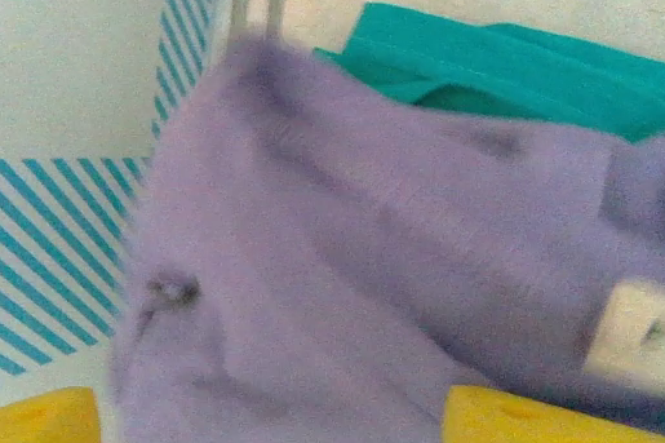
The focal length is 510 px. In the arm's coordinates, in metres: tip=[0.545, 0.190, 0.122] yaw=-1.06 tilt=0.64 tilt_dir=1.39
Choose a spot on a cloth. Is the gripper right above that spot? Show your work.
Cloth: pixel (301, 382)
Spot straight below the gripper: (295, 395)
Error right in the picture ~ 0.001 m
Error up in the picture ~ 0.003 m
Picture right, in the arm's axes = (cos(yaw), sin(yaw)) = (cos(-1.06), sin(-1.06)) = (0.489, -0.872)
Picture up, in the arm's axes = (-sin(yaw), cos(yaw)) = (0.872, 0.489)
Move = error right * picture right + error up * picture up = 0.001 * (0.489, -0.872) + 0.003 * (0.872, 0.489) = (0.003, 0.001) m
Target = tip + move = (0.545, 0.190) + (0.003, 0.001) = (0.548, 0.191) m
Distance to move = sqrt(0.003**2 + 0.001**2) = 0.003 m
Lined up (within 0.02 m)? 0.003 < 0.02, so yes
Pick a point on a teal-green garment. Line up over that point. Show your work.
Teal-green garment: pixel (510, 71)
Spot straight below the gripper: (295, 395)
Error right in the picture ~ 0.035 m
Error up in the picture ~ 0.069 m
Picture right, in the arm's axes = (cos(yaw), sin(yaw)) = (cos(-1.06), sin(-1.06)) = (0.489, -0.872)
Picture up, in the arm's axes = (-sin(yaw), cos(yaw)) = (0.872, 0.489)
Move = error right * picture right + error up * picture up = 0.035 * (0.489, -0.872) + 0.069 * (0.872, 0.489) = (0.077, 0.003) m
Target = tip + move = (0.545, 0.190) + (0.077, 0.003) = (0.622, 0.193) m
Distance to move = sqrt(0.077**2 + 0.003**2) = 0.077 m
Lined up to begin with (within 0.02 m)? 0.077 >= 0.02, so no
